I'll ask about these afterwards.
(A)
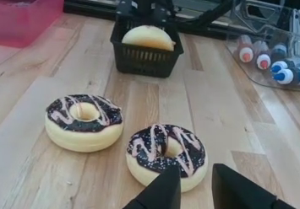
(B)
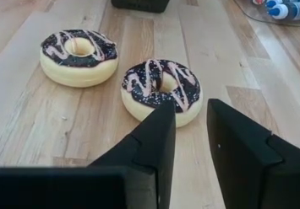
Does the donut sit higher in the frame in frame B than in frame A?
yes

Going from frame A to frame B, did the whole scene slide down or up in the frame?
up

